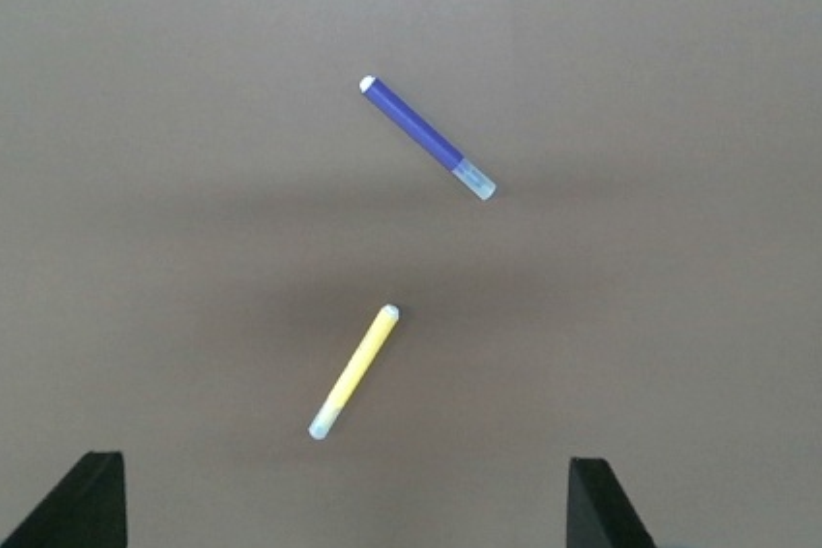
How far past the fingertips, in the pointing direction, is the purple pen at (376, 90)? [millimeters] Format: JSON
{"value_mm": 413}

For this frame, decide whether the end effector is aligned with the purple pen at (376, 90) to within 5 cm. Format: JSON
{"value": false}

